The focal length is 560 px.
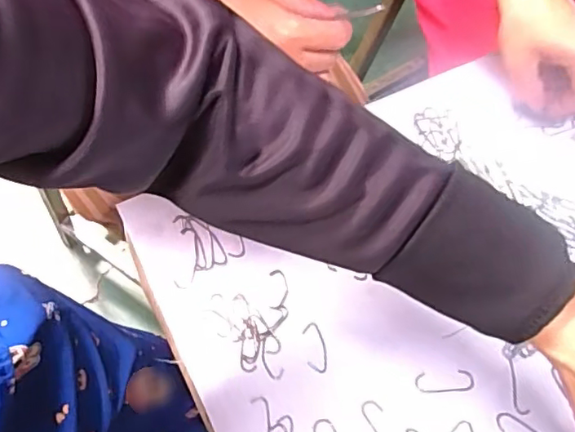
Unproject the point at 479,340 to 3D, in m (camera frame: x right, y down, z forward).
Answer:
(0.143, 0.093, 0.437)

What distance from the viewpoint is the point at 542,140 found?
54.1 cm

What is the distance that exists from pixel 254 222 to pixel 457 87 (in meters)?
0.349

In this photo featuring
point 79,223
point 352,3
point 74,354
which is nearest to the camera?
point 74,354

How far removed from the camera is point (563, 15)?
1.573 ft

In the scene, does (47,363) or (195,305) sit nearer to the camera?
(195,305)

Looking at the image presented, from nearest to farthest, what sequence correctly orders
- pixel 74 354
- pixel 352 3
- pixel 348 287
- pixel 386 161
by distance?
1. pixel 386 161
2. pixel 348 287
3. pixel 74 354
4. pixel 352 3

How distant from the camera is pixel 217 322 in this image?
41.7 centimetres

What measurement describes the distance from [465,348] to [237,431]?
0.179m

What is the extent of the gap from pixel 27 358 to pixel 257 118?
31.5cm

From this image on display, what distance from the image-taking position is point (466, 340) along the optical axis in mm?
437

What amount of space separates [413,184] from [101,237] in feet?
3.338

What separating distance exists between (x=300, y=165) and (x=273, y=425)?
0.220m

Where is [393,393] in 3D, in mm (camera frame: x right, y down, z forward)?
(75, 126, 414)

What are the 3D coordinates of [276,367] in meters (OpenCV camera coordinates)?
(-0.008, 0.109, 0.410)

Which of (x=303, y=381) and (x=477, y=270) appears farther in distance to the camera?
(x=303, y=381)

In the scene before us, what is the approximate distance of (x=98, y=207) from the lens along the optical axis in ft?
1.731

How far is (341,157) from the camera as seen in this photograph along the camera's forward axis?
251 millimetres

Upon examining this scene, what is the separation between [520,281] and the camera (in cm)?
25.0

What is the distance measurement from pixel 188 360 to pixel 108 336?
172 millimetres

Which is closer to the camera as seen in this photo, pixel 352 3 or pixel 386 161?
pixel 386 161

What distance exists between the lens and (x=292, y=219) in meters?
0.269

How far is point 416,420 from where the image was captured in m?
0.409
